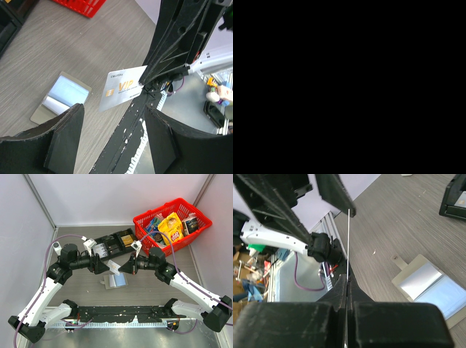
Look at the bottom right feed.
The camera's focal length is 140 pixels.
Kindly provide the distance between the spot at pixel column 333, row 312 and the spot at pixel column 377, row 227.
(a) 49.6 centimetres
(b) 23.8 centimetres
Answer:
a
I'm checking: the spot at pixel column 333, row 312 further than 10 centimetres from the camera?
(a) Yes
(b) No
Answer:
b
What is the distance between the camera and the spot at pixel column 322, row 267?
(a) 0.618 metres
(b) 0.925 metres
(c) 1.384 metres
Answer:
a
